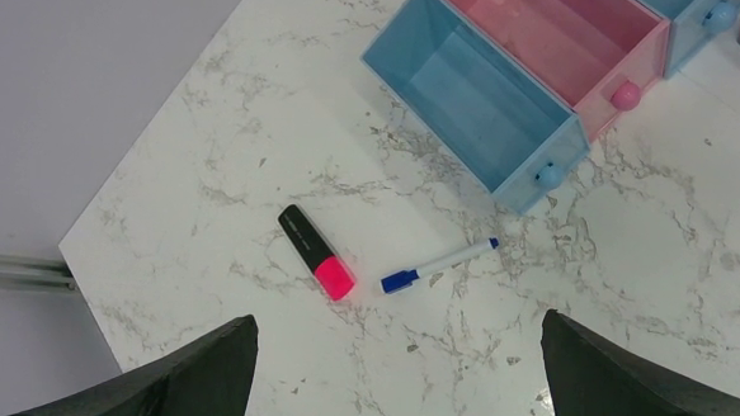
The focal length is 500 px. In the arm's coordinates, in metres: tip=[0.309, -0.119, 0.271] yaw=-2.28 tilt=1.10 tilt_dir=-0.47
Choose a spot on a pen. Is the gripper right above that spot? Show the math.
Pen: at (400, 279)
Where the gripper would land: (547, 337)
Offset right in the image ≈ -0.116 m
Offset up in the image ≈ 0.049 m
Image right, in the arm's axes = (cos(yaw), sin(yaw)) = (cos(-2.28), sin(-2.28)) = (-0.651, -0.759)
Image up, in the arm's axes = (-sin(yaw), cos(yaw)) = (0.759, -0.651)
Move = offset right × image right + offset up × image up = -0.116 × (-0.651, -0.759) + 0.049 × (0.759, -0.651) = (0.113, 0.056) m
Target = tip + move = (0.309, -0.119) + (0.113, 0.056) = (0.422, -0.063) m
Length of the move = √(0.113² + 0.056²) = 0.126 m
Lined up (within 0.02 m)? 0.126 ≥ 0.02, so no
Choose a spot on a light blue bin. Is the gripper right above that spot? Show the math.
Light blue bin: at (515, 136)
Where the gripper would land: (547, 337)
Offset right in the image ≈ -0.015 m
Offset up in the image ≈ 0.161 m
Image right, in the arm's axes = (cos(yaw), sin(yaw)) = (cos(-2.28), sin(-2.28)) = (-0.651, -0.759)
Image up, in the arm's axes = (-sin(yaw), cos(yaw)) = (0.759, -0.651)
Move = offset right × image right + offset up × image up = -0.015 × (-0.651, -0.759) + 0.161 × (0.759, -0.651) = (0.132, -0.093) m
Target = tip + move = (0.309, -0.119) + (0.132, -0.093) = (0.441, -0.212) m
Length of the move = √(0.132² + (-0.093)²) = 0.161 m
Lined up (within 0.02 m)? 0.161 ≥ 0.02, so no
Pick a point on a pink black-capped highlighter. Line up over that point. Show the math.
Pink black-capped highlighter: at (326, 266)
Where the gripper would land: (547, 337)
Offset right in the image ≈ -0.186 m
Offset up in the image ≈ 0.065 m
Image right, in the arm's axes = (cos(yaw), sin(yaw)) = (cos(-2.28), sin(-2.28)) = (-0.651, -0.759)
Image up, in the arm's axes = (-sin(yaw), cos(yaw)) = (0.759, -0.651)
Move = offset right × image right + offset up × image up = -0.186 × (-0.651, -0.759) + 0.065 × (0.759, -0.651) = (0.170, 0.099) m
Target = tip + move = (0.309, -0.119) + (0.170, 0.099) = (0.479, -0.020) m
Length of the move = √(0.170² + 0.099²) = 0.197 m
Already lined up (within 0.02 m)? 0.197 ≥ 0.02, so no
